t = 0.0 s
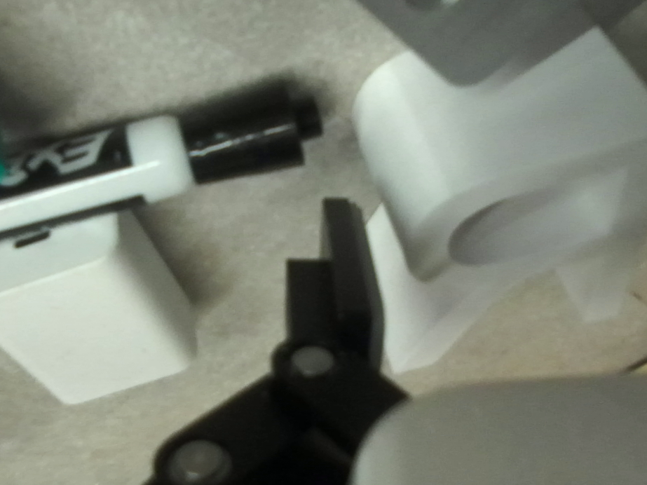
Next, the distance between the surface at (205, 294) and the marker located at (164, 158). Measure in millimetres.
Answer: 72 mm
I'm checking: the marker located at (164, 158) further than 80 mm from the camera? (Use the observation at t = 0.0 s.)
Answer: yep
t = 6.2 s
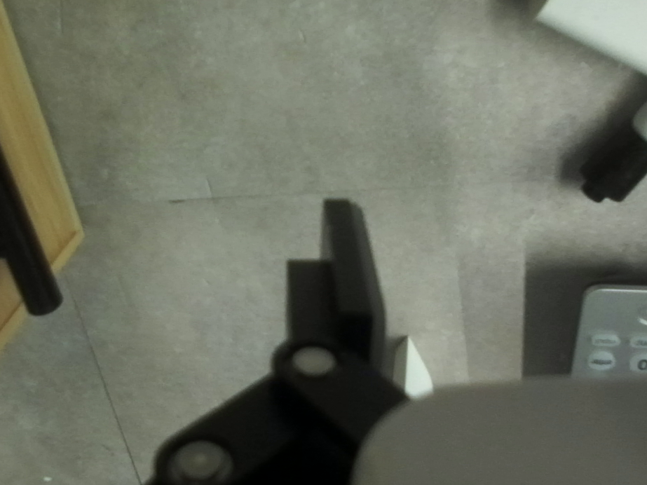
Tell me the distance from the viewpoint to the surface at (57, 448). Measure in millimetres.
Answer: 423 mm
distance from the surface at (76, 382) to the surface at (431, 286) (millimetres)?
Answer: 195 mm
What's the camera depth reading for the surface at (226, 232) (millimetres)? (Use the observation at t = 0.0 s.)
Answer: 193 mm
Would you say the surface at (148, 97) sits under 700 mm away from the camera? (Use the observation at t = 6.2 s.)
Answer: yep
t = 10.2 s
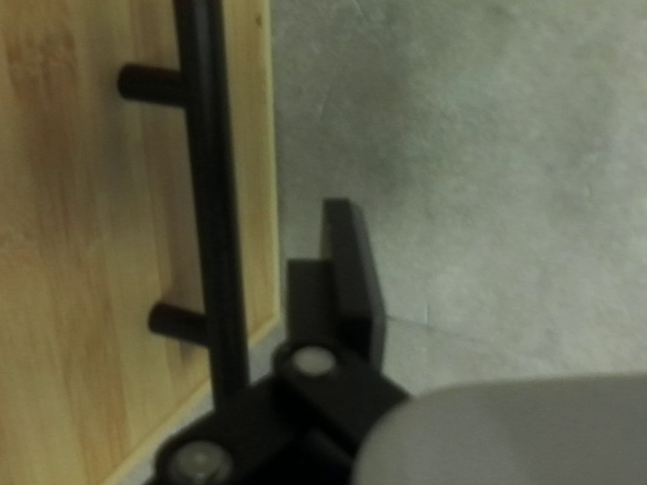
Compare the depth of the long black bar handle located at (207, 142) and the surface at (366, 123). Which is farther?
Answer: the surface at (366, 123)
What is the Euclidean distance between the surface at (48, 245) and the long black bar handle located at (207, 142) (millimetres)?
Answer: 49 mm
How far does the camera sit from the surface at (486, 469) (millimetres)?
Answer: 79 mm
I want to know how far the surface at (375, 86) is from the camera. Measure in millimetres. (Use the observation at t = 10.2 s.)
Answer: 266 mm
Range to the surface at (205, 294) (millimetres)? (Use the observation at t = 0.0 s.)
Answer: 212 mm
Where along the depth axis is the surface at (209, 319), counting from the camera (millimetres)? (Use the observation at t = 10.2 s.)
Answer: 220 mm
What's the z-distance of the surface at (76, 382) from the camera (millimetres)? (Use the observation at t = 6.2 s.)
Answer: 391 mm
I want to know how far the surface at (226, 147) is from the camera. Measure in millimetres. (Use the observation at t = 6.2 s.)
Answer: 302 mm
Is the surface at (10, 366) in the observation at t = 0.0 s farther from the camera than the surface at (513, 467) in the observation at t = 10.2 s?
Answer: yep
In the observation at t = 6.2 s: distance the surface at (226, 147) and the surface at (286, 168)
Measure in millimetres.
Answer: 26 mm
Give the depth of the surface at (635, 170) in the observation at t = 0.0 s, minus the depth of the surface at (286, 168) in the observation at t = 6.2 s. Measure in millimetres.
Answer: -158 mm
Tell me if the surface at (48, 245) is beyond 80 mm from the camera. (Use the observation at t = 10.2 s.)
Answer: yep
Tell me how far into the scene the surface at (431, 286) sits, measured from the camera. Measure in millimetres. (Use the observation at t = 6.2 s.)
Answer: 325 mm
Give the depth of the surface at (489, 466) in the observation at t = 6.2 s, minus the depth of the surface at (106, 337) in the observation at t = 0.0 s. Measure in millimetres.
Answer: -93 mm
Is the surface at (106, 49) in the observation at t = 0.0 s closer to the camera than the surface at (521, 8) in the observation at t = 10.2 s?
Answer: yep
